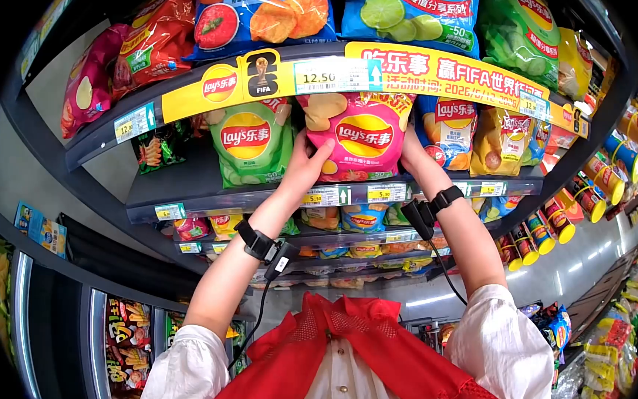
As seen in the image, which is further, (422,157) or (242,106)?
(422,157)

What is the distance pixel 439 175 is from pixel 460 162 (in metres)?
0.093

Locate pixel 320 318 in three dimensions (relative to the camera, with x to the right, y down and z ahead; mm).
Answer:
(2, 225, 390)

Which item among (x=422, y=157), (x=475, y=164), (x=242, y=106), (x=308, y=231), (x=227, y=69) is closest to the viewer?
(x=227, y=69)

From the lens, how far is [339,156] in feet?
1.121

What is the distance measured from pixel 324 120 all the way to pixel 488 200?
638 millimetres

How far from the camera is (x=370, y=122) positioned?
0.910ft

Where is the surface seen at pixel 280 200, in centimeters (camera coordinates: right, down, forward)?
(-5.5, 0.1, 32.0)

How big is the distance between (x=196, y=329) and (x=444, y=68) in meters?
0.444

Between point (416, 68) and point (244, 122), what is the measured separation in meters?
0.247

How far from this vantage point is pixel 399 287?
135.9 centimetres

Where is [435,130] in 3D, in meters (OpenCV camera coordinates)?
(0.203, -0.125, 0.351)

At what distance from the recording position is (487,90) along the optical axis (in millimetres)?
212

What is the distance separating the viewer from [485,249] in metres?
0.250

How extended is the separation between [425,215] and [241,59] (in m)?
0.332

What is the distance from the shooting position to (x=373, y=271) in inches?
42.89

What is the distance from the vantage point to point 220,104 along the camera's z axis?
0.755 feet

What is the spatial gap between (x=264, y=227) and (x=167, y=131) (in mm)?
385

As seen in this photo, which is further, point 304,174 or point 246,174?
point 246,174

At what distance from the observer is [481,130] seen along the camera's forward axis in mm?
363

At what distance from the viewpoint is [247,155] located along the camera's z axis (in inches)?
13.66

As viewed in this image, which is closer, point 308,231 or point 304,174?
point 304,174

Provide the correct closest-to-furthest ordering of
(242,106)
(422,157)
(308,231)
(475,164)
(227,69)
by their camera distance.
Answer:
(227,69) → (242,106) → (422,157) → (475,164) → (308,231)
